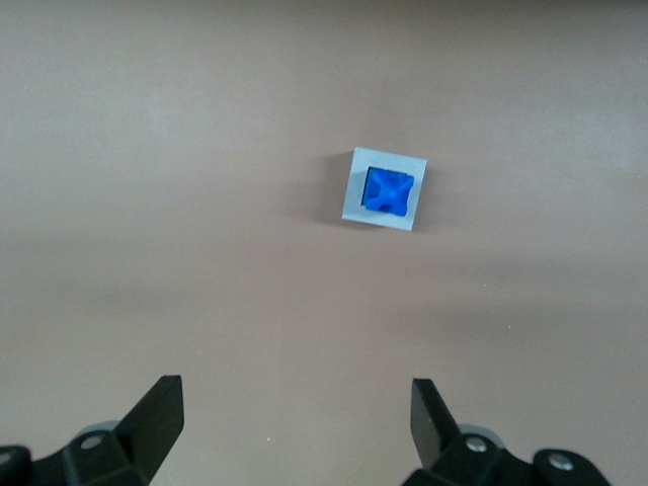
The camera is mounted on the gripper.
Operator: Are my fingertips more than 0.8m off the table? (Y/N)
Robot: N.
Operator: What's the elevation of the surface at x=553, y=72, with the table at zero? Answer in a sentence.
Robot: Its height is 0.000m.
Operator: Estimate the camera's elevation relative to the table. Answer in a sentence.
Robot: The camera is at 0.571m.
